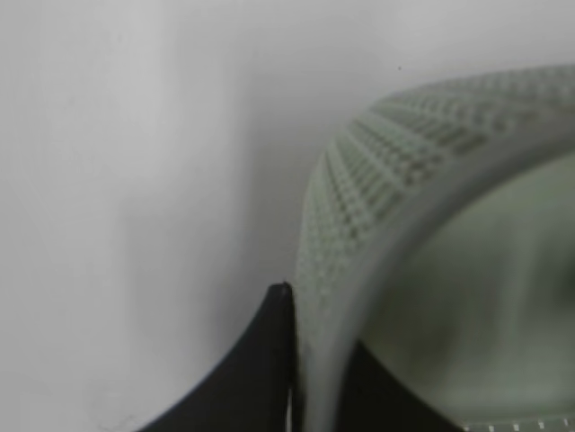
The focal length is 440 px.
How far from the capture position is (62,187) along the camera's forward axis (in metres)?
0.176

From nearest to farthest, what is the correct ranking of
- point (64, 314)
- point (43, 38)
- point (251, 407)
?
point (251, 407)
point (43, 38)
point (64, 314)

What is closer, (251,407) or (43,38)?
(251,407)

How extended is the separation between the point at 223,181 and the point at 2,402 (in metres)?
0.146

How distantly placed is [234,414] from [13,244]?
0.512 feet

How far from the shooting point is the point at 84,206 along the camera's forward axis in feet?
0.590

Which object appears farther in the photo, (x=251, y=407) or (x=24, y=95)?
(x=24, y=95)

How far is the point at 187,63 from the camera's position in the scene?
16.8 cm

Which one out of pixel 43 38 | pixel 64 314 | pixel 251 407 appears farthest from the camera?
pixel 64 314

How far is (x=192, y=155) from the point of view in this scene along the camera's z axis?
0.179 metres

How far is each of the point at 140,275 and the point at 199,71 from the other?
90mm

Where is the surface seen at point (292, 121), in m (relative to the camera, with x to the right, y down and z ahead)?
(0.002, -0.033, 0.180)

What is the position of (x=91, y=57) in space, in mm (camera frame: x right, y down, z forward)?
(-72, -53, 163)

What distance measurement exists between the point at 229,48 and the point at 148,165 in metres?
0.056

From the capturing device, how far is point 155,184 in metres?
0.181

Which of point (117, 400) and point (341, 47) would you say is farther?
point (117, 400)

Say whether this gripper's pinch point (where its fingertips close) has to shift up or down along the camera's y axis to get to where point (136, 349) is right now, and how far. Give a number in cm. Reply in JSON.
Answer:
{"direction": "down", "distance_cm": 3.6}

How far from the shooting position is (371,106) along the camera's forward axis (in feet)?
0.587

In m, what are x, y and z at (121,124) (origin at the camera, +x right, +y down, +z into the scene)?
(-0.064, -0.030, 0.172)

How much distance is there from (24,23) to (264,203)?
109 millimetres

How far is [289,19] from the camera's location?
168mm

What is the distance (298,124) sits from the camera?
0.591 feet

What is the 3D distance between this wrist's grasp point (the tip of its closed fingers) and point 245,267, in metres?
0.080

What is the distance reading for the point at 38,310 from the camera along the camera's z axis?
191mm

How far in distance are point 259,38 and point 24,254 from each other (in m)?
0.129

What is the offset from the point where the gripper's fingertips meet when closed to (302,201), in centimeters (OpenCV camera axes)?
(0.4, -3.2, 7.0)

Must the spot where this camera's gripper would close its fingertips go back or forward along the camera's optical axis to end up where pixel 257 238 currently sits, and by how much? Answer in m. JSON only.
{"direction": "forward", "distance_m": 0.074}
